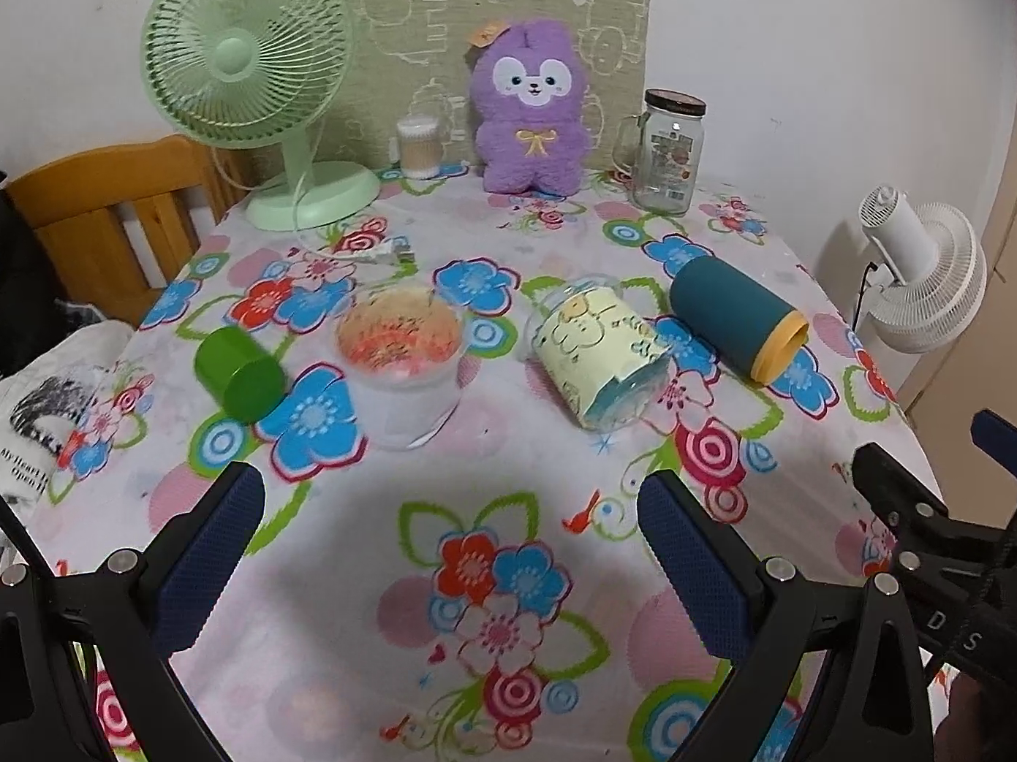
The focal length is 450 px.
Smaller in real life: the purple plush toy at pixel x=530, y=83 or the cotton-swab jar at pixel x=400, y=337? the cotton-swab jar
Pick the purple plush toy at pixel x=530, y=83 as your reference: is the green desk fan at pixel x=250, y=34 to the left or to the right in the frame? left
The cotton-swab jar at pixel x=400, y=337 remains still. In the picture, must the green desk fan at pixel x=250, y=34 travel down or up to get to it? down
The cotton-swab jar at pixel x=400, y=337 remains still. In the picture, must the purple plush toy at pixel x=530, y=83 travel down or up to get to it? down
